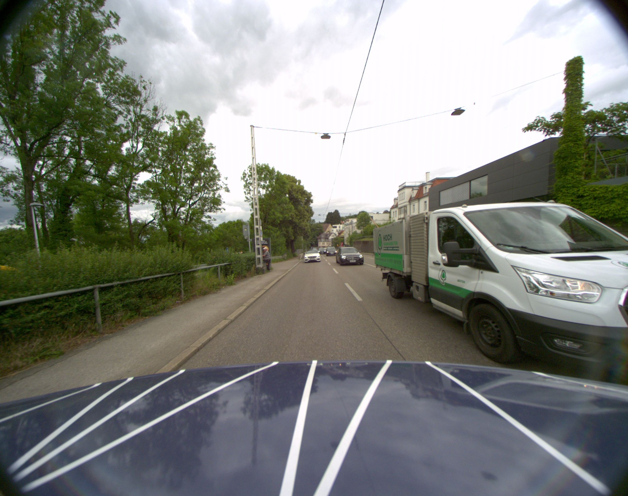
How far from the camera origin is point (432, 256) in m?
4.11

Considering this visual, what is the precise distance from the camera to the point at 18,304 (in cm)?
312

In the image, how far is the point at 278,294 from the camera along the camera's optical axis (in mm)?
8310

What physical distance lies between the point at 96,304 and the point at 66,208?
2182 centimetres

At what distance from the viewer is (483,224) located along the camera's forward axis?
423 cm

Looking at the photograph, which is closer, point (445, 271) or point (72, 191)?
point (445, 271)

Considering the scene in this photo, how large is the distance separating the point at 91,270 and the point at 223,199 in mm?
28708

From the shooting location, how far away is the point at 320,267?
700 inches

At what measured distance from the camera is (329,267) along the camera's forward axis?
57.1ft

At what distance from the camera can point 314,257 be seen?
2390cm

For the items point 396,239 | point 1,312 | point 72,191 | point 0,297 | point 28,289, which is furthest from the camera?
point 72,191

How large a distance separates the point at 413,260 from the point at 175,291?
623cm

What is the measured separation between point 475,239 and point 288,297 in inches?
222

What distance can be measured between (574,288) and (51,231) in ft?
110

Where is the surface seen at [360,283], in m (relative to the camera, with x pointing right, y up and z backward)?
(1.96, -1.44, -9.64)

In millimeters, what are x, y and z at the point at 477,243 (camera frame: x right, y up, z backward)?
(3573, 146, -4850)

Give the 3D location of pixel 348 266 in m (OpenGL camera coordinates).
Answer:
(2.67, -1.26, -17.54)

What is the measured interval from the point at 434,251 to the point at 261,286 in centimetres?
758

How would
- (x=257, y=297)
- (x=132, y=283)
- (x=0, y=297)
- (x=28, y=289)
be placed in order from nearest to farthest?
(x=0, y=297) → (x=28, y=289) → (x=132, y=283) → (x=257, y=297)

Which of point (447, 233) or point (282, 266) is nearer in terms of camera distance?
point (447, 233)

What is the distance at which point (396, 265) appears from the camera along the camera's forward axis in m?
5.95

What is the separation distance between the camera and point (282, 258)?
30.2m

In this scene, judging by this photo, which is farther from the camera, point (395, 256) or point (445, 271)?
point (395, 256)
